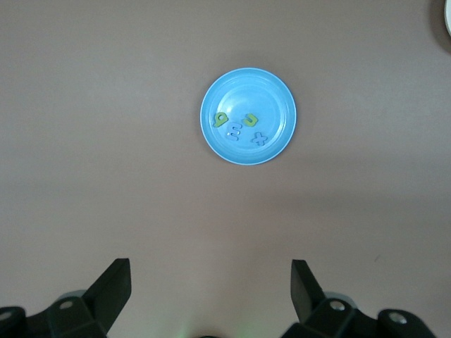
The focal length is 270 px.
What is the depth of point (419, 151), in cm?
58.8
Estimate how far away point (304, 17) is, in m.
0.551
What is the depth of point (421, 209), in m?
0.610
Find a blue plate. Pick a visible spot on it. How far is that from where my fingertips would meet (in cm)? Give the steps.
Where the fingertips would meet: at (210, 275), depth ≈ 16.4 cm
Blue plate: at (239, 84), depth ≈ 57.1 cm
Forward = object depth - fingertip depth = 57.1 - 16.4 = 40.7 cm
Right of the fingertips ≈ 3.6 cm
Down from the fingertips ≈ -24.5 cm
Straight-line distance = √(forward² + right² + down²) = √(40.7² + 3.6² + (-24.5)²) = 47.6 cm
